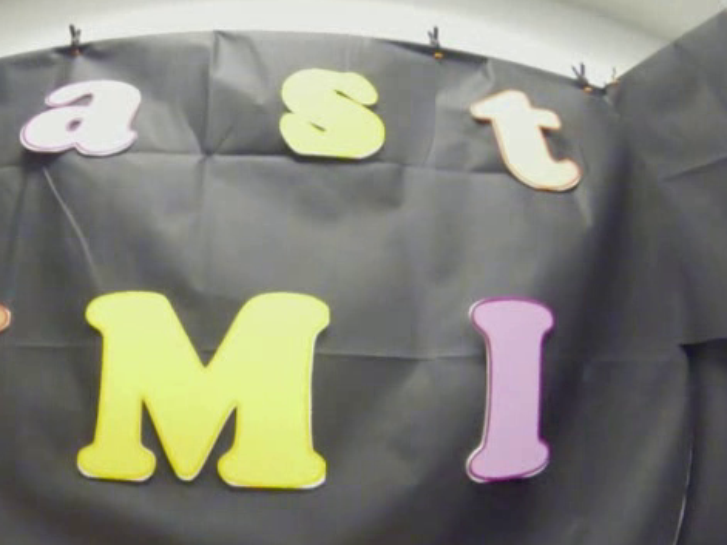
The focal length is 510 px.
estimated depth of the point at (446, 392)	724 millimeters
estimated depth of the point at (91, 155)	762 millimeters
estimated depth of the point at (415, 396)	711 millimeters
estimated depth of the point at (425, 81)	984 millimeters
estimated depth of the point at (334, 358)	709 millimeters
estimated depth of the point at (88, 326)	653 millimeters
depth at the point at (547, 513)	699 millimeters
